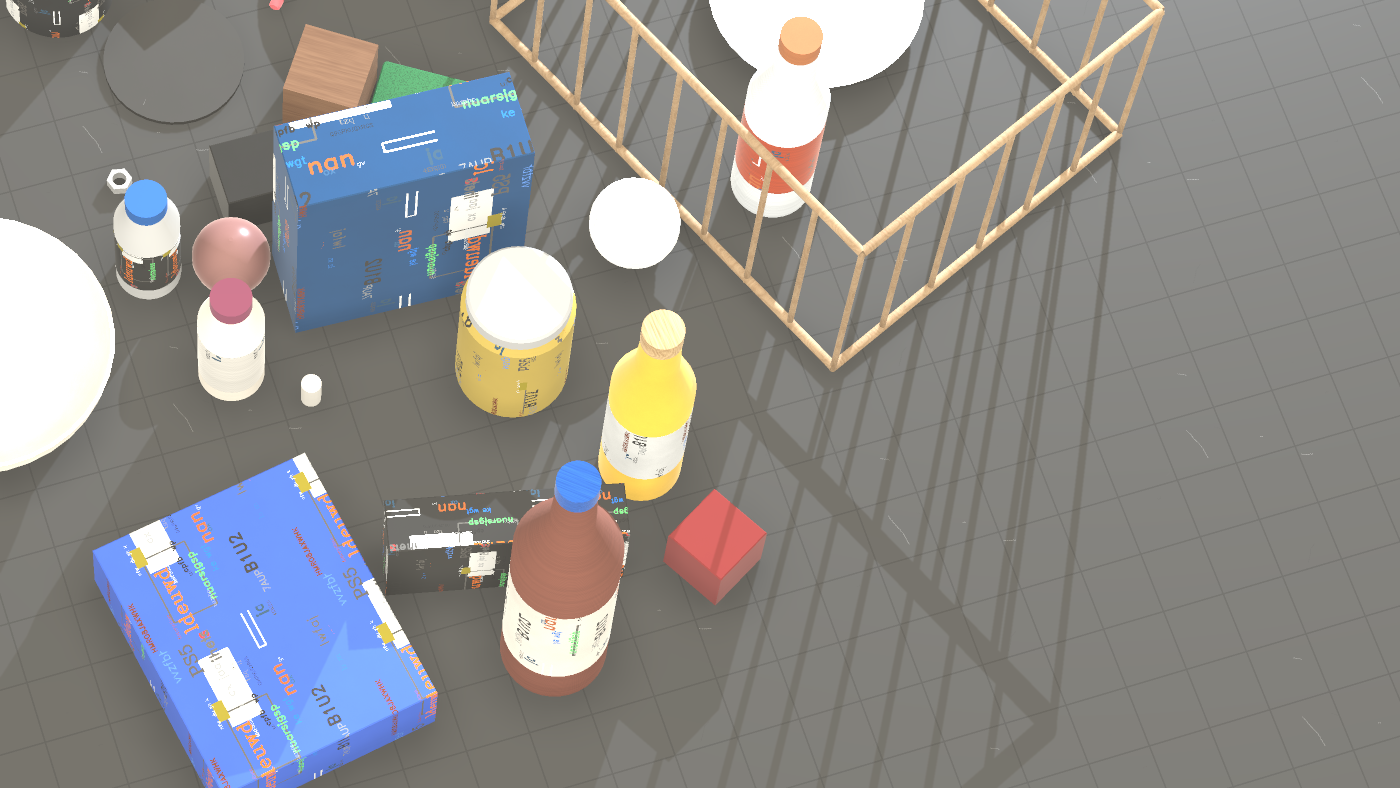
Estimate the true distance between the bottle at pixel [147, 241] and the coaster at pixel [173, 61]. Reply in plain English.
The bottle at pixel [147, 241] and the coaster at pixel [173, 61] sit about 0.21 m from each other.
Estimate the distance that separates the surface at [1026, 251] and the surface at [921, 24]. Reply in plain English.
The surface at [921, 24] lies at a distance from the surface at [1026, 251] of about 0.20 m.
Is the surface at [1006, 549] less than 2 m from the camera? (Y/N)
N
In this picture, how far from the camera is the bottle at pixel [147, 241]? Reply in plain English.
From the lens, the bottle at pixel [147, 241] is about 3.64 m away.
Estimate the distance between the camera and the surface at [998, 182]. Reply in plain English.
Relative to the camera, the surface at [998, 182] sits at a depth of 3.68 m.
how far is it the surface at [278, 636] to the surface at [1006, 549]
Reply in plain English.
The estimated distance from the surface at [1006, 549] to the surface at [278, 636] is 0.53 m.
Work out how far the surface at [921, 24] is from the camera's viewpoint. Reply in plain English.
The camera sees the surface at [921, 24] at a depth of 3.87 m.
